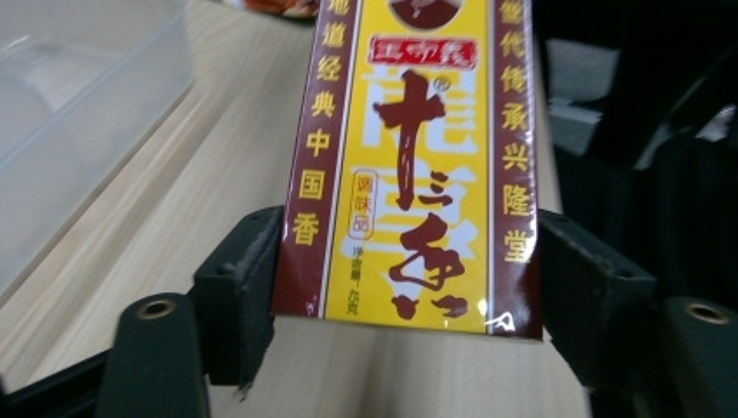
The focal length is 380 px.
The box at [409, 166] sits 0.078m from the camera.
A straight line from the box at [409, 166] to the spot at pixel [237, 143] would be 0.169m long.
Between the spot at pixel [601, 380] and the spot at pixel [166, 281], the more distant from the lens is the spot at pixel [166, 281].
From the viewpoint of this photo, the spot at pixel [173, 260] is 0.173m away.
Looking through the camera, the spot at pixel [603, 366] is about 0.064m away.
